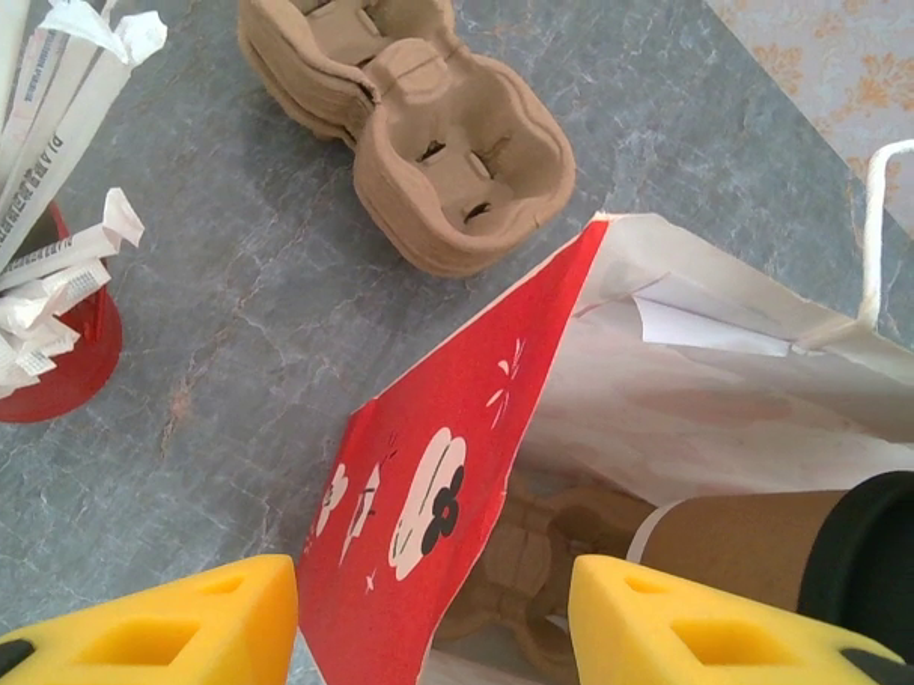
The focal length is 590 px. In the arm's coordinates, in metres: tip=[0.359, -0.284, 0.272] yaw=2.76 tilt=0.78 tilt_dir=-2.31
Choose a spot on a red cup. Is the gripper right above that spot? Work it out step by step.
Red cup: at (83, 369)
Where the gripper would land: (293, 542)
Gap right in the image ~ -0.108 m
Gap up in the image ~ 0.083 m
Image right, in the arm's axes = (cos(yaw), sin(yaw)) = (cos(2.76), sin(2.76)) = (-0.928, 0.372)
Image up, in the arm's axes = (-sin(yaw), cos(yaw)) = (-0.372, -0.928)
Move = gap right * image right + gap up * image up = -0.108 * (-0.928, 0.372) + 0.083 * (-0.372, -0.928) = (0.069, -0.117) m
Target = tip + move = (0.359, -0.284) + (0.069, -0.117) = (0.428, -0.401) m
Length of the move = sqrt(0.069**2 + (-0.117)**2) = 0.136 m
Lined up (within 0.02 m)? 0.136 >= 0.02, so no
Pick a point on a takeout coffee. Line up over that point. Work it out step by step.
Takeout coffee: at (755, 550)
Where the gripper would land: (293, 542)
Gap right in the image ~ 0.112 m
Gap up in the image ~ 0.000 m
Image right, in the arm's axes = (cos(yaw), sin(yaw)) = (cos(2.76), sin(2.76)) = (-0.928, 0.372)
Image up, in the arm's axes = (-sin(yaw), cos(yaw)) = (-0.372, -0.928)
Move = gap right * image right + gap up * image up = 0.112 * (-0.928, 0.372) + 0.000 * (-0.372, -0.928) = (-0.104, 0.042) m
Target = tip + move = (0.359, -0.284) + (-0.104, 0.042) = (0.255, -0.242) m
Length of the move = sqrt((-0.104)**2 + 0.042**2) = 0.112 m
Lined up to begin with (within 0.02 m)? 0.112 >= 0.02, so no
